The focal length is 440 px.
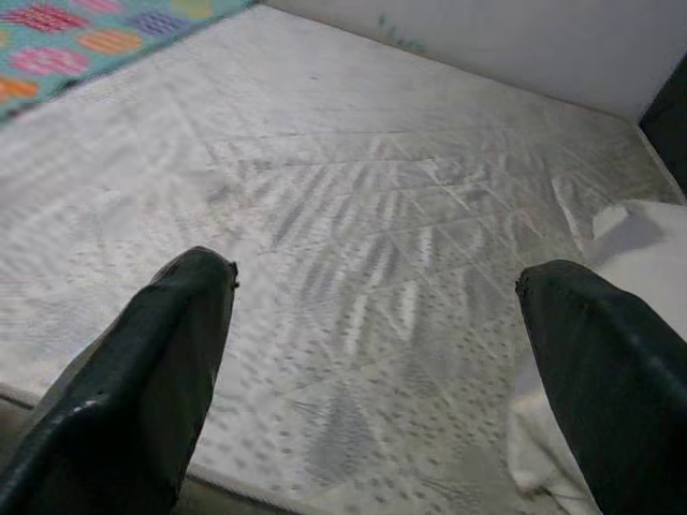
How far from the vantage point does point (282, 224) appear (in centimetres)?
62.7

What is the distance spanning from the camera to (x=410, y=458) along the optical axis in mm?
418

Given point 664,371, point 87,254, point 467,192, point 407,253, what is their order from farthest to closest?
point 467,192 → point 407,253 → point 87,254 → point 664,371

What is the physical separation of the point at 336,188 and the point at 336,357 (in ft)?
1.070

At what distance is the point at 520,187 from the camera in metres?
0.853

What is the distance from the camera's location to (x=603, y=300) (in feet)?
0.247

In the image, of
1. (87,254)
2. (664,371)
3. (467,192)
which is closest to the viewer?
(664,371)

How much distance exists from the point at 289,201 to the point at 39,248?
0.325 meters

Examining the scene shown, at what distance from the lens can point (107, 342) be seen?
0.207 ft

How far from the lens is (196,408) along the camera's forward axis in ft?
0.258

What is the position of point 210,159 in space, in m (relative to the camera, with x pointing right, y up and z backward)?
(-0.212, 0.154, -0.710)

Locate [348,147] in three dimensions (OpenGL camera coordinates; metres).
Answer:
(0.013, 0.201, -0.826)

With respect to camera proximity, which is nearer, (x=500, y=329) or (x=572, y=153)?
(x=500, y=329)

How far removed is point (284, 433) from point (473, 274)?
0.361 meters

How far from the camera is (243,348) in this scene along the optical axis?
0.468 metres

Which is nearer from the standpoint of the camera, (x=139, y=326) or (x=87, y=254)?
(x=139, y=326)

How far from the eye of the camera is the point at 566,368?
84mm

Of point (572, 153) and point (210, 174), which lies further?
point (572, 153)

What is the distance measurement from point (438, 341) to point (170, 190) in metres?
0.430

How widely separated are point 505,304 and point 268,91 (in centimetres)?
64.8

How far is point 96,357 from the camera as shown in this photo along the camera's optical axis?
0.198 feet

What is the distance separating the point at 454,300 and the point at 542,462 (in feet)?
0.761

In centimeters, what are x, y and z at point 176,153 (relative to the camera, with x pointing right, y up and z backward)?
(-26.6, 16.1, -70.3)
